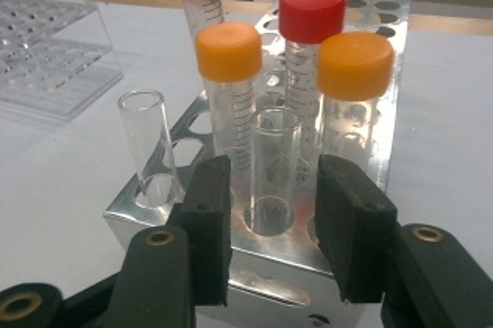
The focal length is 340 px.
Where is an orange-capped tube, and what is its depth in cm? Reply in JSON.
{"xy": [356, 53], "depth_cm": 9.1}
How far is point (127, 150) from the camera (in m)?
0.27
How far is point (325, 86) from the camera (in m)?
0.10
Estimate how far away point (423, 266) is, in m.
0.06
